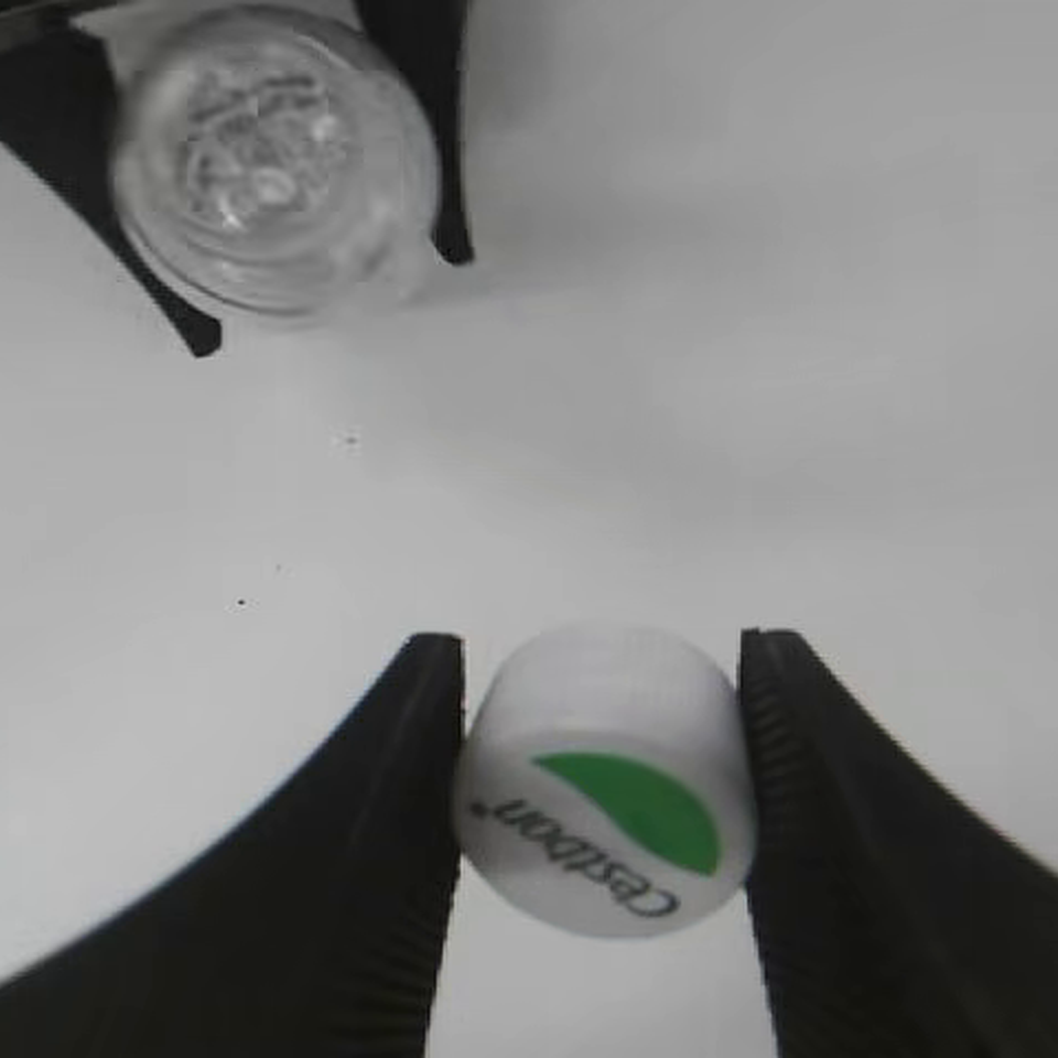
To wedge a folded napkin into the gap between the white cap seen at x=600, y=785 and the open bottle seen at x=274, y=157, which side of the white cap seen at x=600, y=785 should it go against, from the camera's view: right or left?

Left.

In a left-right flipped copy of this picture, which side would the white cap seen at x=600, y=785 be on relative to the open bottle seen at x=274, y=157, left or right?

Left.

